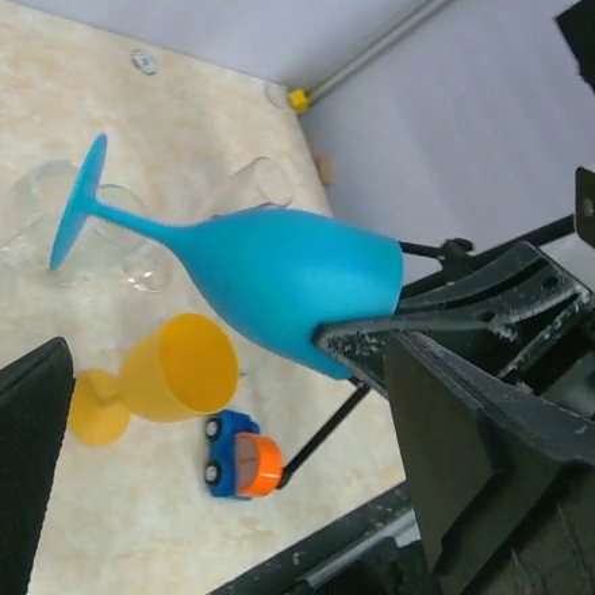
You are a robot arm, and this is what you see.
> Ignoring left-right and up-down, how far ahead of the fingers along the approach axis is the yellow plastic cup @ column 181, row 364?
6.4 inches
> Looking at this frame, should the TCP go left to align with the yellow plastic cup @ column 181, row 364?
Yep
